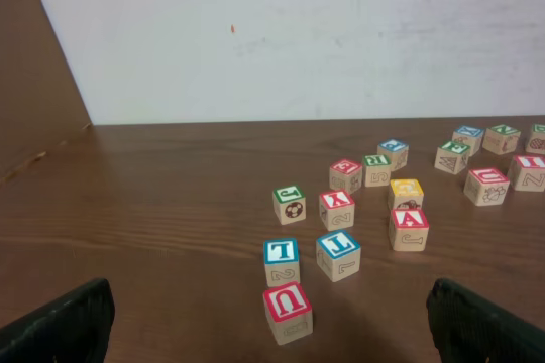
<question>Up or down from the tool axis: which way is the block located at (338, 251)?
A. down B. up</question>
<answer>A</answer>
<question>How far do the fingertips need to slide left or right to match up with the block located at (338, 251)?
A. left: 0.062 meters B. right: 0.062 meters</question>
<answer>B</answer>
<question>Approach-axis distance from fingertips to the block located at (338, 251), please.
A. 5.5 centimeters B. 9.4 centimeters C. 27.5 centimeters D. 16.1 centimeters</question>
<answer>D</answer>
